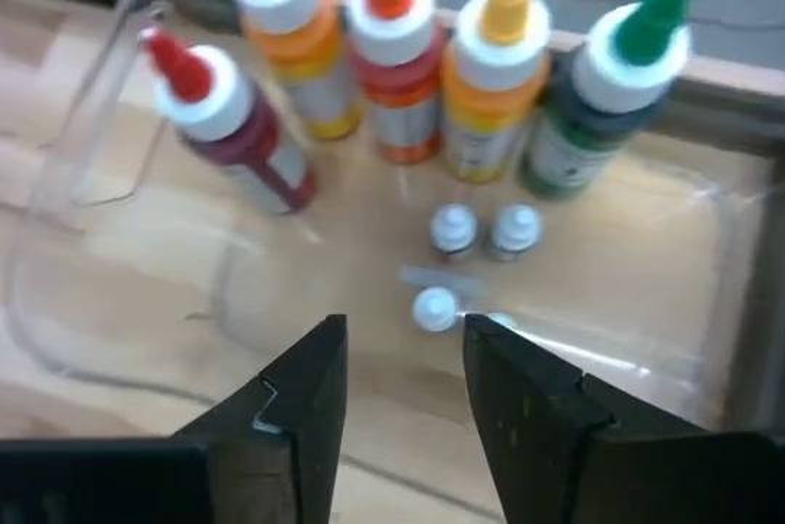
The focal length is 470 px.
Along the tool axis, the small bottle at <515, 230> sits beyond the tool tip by 3 in.
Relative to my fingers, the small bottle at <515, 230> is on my right.
